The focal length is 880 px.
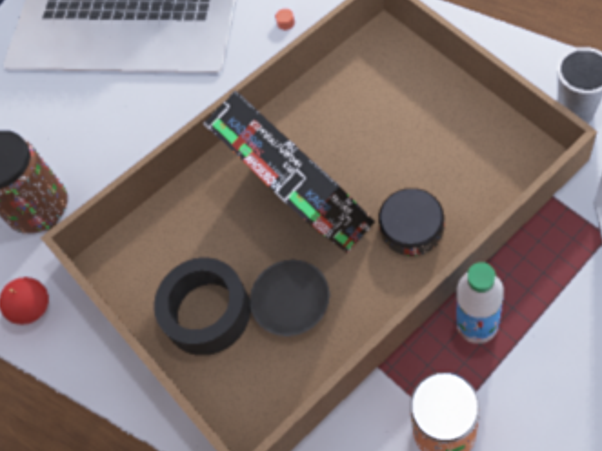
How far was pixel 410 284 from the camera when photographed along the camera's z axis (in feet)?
3.695

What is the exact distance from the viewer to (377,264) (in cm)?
114.4

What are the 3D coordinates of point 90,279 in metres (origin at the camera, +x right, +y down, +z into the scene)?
(-0.275, 0.068, 1.195)

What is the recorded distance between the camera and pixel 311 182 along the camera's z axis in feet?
3.336

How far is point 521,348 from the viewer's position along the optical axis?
3.523 feet

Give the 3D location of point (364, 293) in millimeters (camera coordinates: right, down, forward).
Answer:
(81, 85, 1130)

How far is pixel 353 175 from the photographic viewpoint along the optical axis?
1.205 meters

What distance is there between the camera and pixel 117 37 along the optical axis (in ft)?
4.451

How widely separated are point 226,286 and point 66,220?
0.723ft

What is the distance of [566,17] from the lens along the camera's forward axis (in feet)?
7.729

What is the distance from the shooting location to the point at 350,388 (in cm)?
106.6

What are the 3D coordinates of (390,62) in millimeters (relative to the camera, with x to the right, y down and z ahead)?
(131, -239, 1277)

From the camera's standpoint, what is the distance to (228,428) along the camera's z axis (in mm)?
1084
